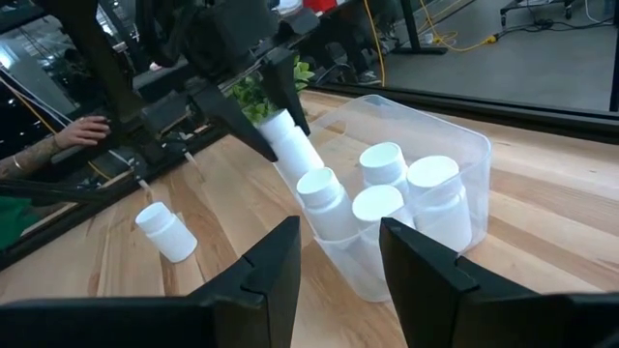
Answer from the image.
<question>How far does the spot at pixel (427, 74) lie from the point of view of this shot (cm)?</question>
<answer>Approx. 283cm</answer>
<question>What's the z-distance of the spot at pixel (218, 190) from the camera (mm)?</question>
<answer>Approx. 506mm</answer>
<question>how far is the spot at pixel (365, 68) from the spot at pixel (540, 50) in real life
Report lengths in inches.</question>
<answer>Approx. 62in</answer>
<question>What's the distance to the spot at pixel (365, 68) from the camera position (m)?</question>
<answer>Approx. 3.38m</answer>
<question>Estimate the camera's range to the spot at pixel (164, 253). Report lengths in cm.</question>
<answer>Approx. 38cm</answer>
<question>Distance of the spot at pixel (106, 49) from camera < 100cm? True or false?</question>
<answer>True</answer>
